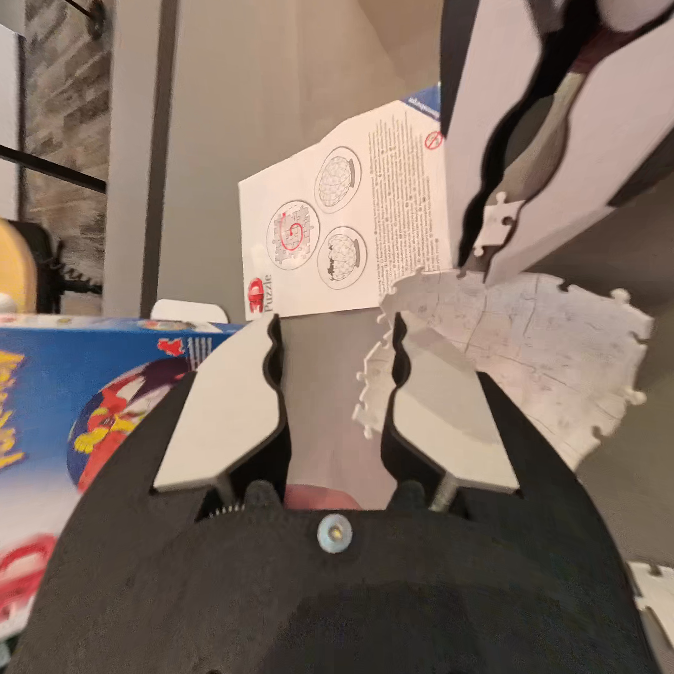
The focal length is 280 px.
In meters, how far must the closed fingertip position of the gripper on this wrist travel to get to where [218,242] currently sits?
0.248

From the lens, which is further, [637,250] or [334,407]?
[334,407]

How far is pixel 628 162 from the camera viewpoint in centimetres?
8.3

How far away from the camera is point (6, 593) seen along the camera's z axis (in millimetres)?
169

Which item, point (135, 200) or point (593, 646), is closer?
point (593, 646)

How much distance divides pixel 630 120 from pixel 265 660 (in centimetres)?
14.2

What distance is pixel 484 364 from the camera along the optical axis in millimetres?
181

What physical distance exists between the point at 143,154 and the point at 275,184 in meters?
0.277

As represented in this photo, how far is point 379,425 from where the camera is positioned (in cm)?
17.4

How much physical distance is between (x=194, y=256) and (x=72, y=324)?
0.645 ft

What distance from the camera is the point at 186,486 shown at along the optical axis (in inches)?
2.36

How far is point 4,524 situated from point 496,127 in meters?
0.316

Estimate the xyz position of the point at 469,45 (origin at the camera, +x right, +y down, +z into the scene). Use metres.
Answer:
(0.045, -0.098, 0.095)

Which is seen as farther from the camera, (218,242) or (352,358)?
(218,242)

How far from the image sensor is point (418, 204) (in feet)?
0.671

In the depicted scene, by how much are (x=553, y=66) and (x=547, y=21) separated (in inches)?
0.53

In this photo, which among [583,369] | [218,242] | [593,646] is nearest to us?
[593,646]

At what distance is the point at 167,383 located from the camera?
0.207 meters

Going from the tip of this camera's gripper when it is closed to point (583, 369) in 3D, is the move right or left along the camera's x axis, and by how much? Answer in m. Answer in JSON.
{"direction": "right", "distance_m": 0.120}

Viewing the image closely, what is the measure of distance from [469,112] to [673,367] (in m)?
0.158

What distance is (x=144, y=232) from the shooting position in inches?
16.26

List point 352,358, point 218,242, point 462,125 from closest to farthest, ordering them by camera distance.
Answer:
point 462,125 < point 352,358 < point 218,242

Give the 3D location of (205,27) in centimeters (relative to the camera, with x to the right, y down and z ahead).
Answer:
(-15.2, -35.6, 32.6)

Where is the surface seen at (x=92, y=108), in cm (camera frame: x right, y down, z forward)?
(-186.2, -174.2, 215.4)

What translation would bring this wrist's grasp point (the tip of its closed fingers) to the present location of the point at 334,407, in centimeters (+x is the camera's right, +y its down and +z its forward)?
(-0.2, 7.2, 10.5)

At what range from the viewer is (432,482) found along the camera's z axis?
0.209ft

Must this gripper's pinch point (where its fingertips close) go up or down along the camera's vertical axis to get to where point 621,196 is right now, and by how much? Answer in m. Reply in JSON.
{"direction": "up", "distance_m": 0.033}
